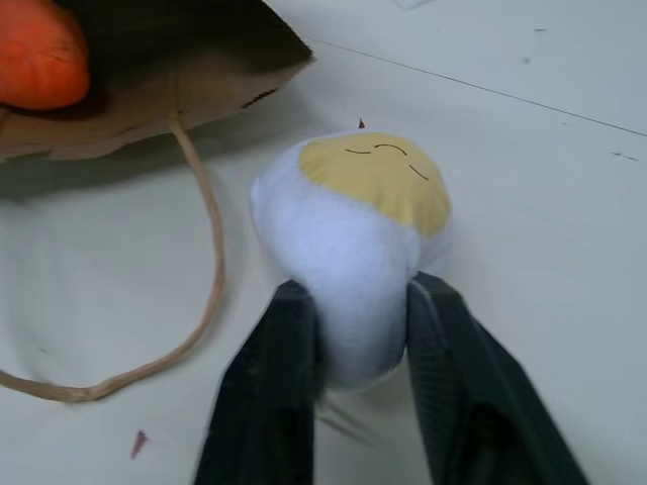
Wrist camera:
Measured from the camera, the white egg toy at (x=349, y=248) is 8.3cm away.
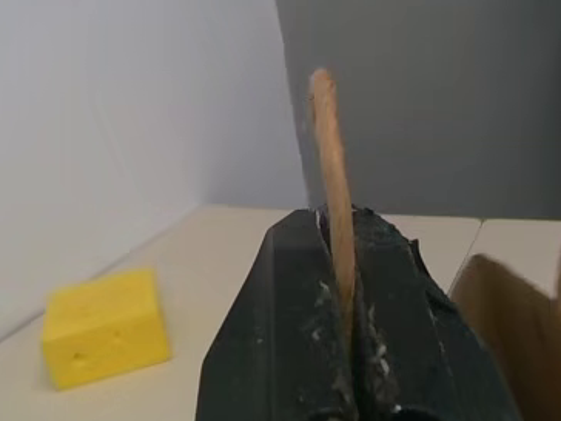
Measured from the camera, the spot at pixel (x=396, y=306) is 6.7cm away.
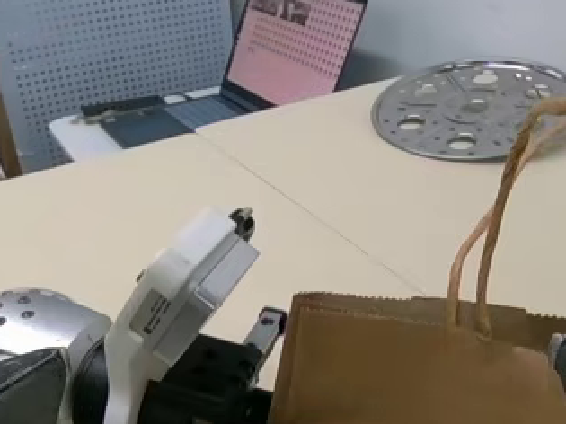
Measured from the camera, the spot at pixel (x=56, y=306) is 29.3cm away.
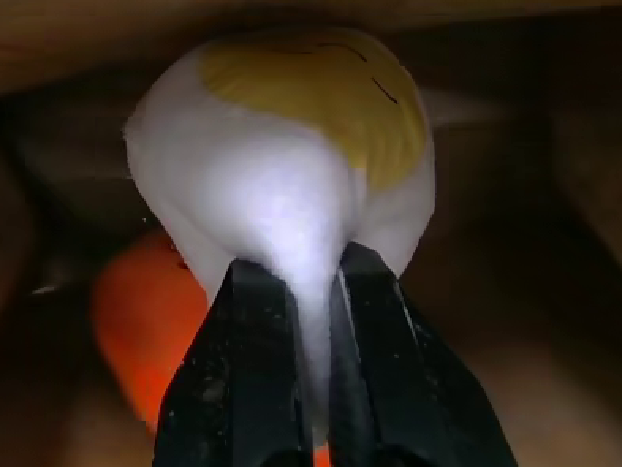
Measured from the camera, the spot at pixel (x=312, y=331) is 7.9cm away.
